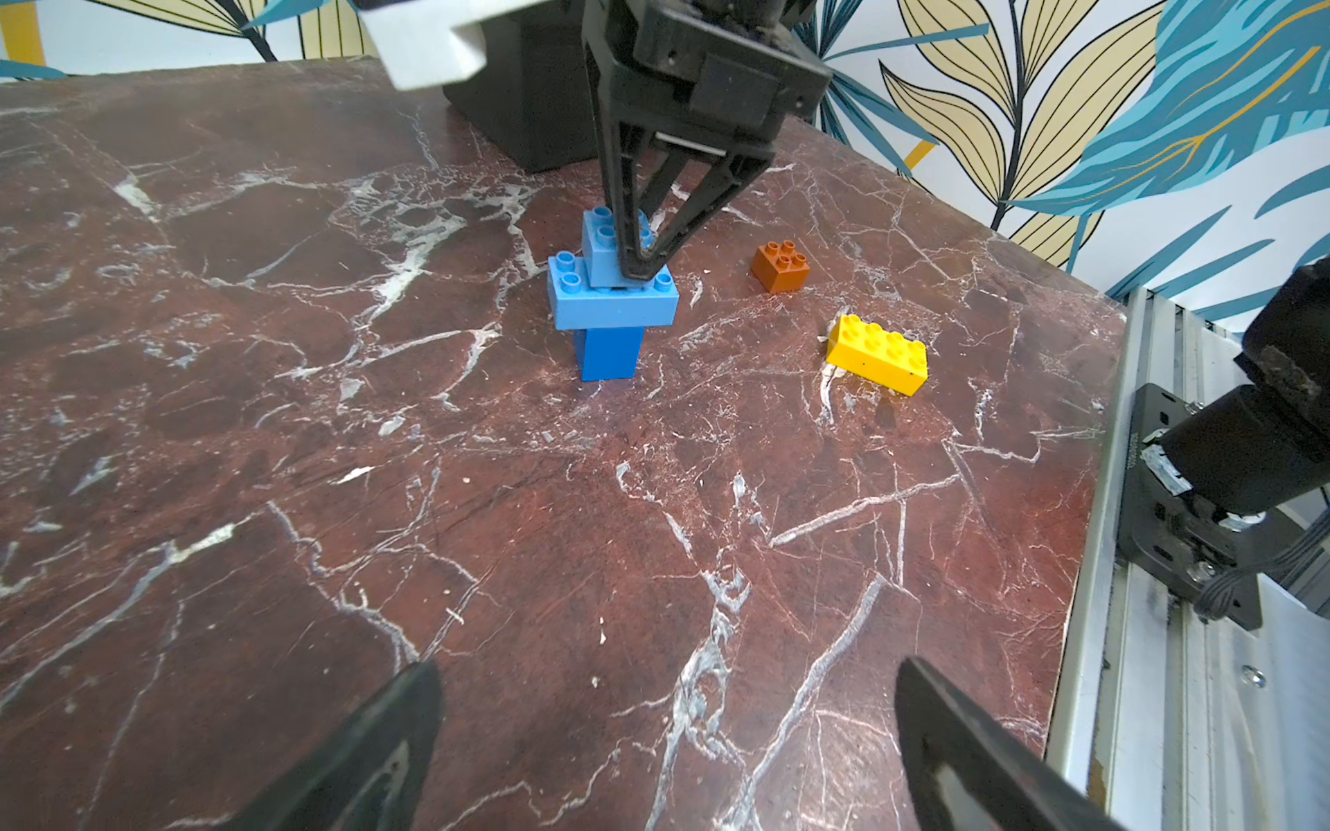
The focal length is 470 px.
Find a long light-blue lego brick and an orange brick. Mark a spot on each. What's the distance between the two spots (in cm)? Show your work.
Long light-blue lego brick: pixel (584, 307), depth ≈ 23.1 cm
Orange brick: pixel (778, 264), depth ≈ 35.9 cm
Gap across the image ≈ 14.0 cm
Depth gap = 35.9 − 23.1 = 12.8 cm
Total distance = √(gap across the image² + depth gap²) = √(14.0² + 12.8²) = 19.0 cm
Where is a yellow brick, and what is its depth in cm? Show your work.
Pixel: (875, 353)
Opposite edges: (830, 334), (927, 374)
Span in pixels = √((927 − 830)² + (374 − 334)²) = 105 px
Real span ≈ 6.9 cm
Depth = focal length × real span / span in pixels = 470 × 6.9 / 105 = 30.9 cm
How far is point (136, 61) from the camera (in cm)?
37.7
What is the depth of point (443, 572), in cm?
19.5
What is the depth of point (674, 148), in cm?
17.0
